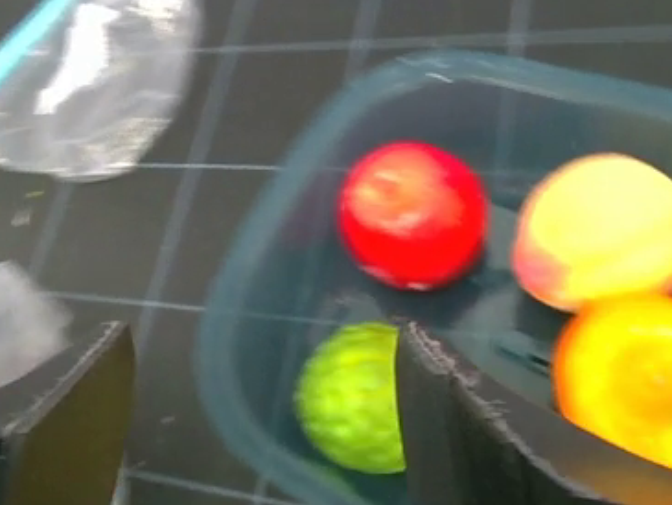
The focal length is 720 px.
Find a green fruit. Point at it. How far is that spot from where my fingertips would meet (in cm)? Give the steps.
Where the fingertips would meet: pixel (259, 348), depth ≈ 14.9 cm
Green fruit: pixel (347, 395), depth ≈ 33.9 cm
Forward = object depth - fingertip depth = 33.9 - 14.9 = 19.0 cm
Right of the fingertips ≈ 3.7 cm
Down from the fingertips ≈ 4.5 cm
Straight-line distance = √(forward² + right² + down²) = √(19.0² + 3.7² + 4.5²) = 19.9 cm
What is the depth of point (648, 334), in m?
0.305
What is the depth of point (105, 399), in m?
0.129
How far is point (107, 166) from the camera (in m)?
0.519
